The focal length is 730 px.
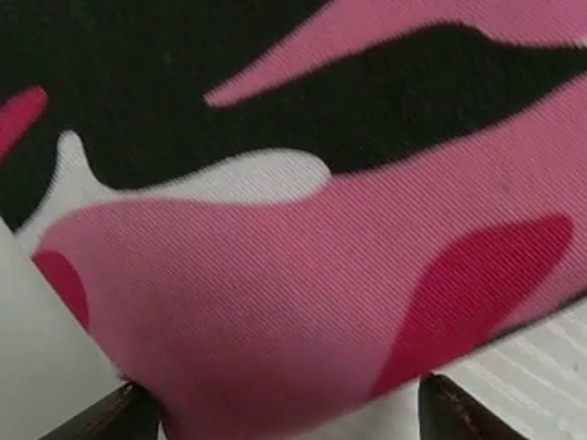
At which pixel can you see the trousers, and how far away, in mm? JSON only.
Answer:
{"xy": [363, 131], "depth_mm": 128}

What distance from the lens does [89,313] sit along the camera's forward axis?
13.8 centimetres

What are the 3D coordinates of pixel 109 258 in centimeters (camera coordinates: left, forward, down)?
(3.3, 13.3, 0.7)

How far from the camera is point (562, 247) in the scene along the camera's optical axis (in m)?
0.123

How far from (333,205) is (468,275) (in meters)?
0.026

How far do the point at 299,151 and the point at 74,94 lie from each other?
0.043 metres

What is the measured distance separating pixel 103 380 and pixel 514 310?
0.097 m

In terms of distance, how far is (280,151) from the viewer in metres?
0.129

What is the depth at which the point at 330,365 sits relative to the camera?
12.8 cm

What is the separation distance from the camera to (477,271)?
4.89 inches

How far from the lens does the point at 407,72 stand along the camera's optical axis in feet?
0.421

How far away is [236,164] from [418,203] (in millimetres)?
32

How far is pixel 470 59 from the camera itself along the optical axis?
0.417 ft

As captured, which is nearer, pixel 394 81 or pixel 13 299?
pixel 394 81

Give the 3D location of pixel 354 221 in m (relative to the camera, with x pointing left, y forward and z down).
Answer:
(-0.010, 0.126, 0.000)

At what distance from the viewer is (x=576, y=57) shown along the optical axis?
0.410 feet

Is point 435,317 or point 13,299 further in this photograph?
point 13,299
